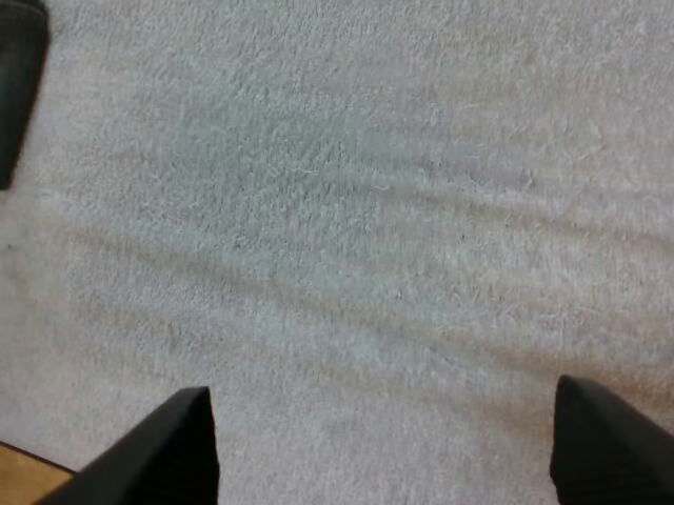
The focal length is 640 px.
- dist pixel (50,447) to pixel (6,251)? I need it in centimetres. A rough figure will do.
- Estimated: 15cm.
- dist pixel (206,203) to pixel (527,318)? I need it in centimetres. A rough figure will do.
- Estimated: 21cm.
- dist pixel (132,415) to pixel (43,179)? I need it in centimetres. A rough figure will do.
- Estimated: 19cm.
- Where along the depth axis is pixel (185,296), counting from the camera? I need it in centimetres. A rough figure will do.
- Depth: 41cm.
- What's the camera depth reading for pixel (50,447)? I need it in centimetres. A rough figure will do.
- Around 43cm.
